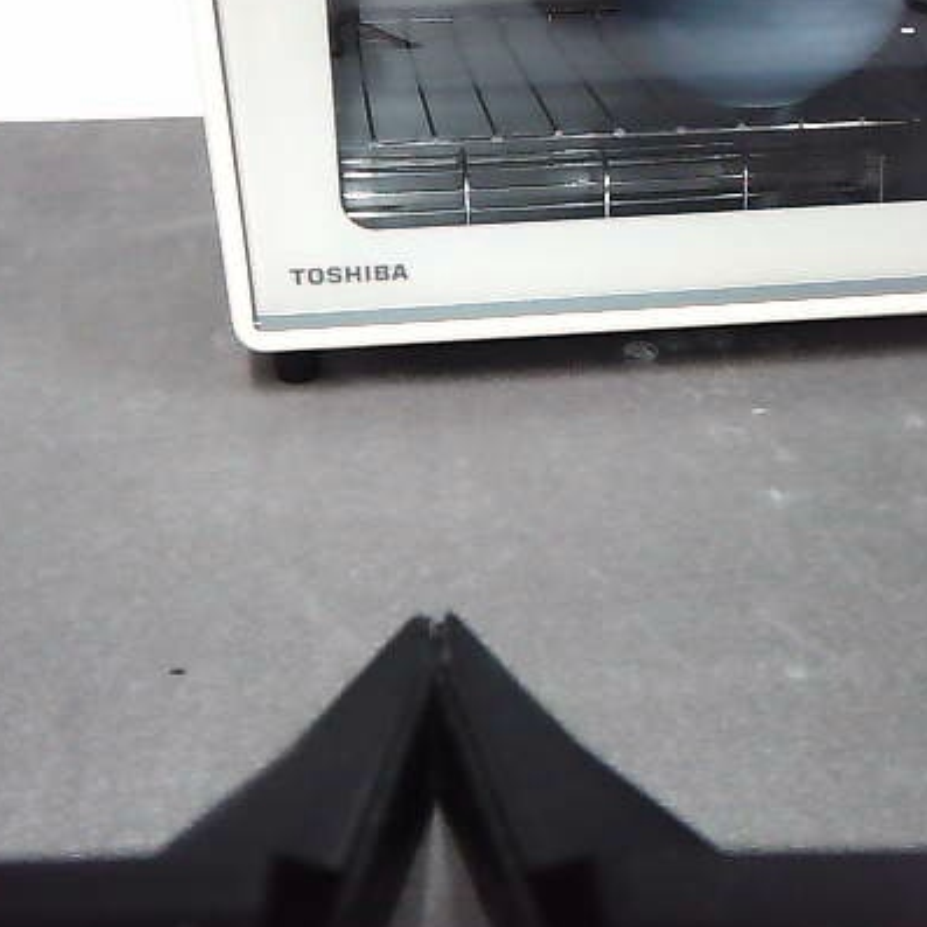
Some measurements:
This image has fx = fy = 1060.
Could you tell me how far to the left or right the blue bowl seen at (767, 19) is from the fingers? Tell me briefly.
Best guess: 4.0 in right.
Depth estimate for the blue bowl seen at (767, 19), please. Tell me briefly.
13.0 in.
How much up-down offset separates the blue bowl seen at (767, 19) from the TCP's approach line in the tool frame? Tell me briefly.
Around 3.0 in up, I think.
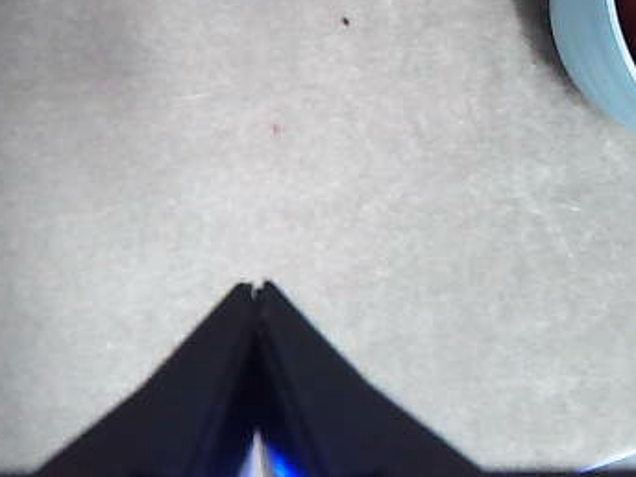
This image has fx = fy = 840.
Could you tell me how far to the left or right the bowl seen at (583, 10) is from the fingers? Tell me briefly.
Best guess: 4.4 in right.
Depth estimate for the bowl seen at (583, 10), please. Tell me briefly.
11.4 in.
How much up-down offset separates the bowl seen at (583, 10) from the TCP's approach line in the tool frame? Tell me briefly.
Around 0.5 in up, I think.
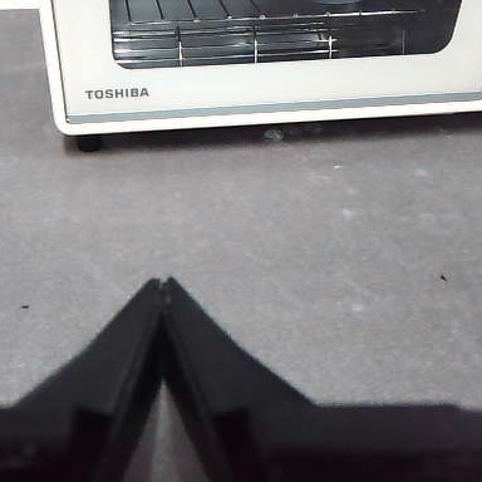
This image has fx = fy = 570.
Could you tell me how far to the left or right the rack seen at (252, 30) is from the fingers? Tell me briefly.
Best guess: 2.2 in right.
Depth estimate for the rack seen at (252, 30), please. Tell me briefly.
13.8 in.
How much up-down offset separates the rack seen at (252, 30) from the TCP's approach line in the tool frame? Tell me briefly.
Around 1.4 in up, I think.
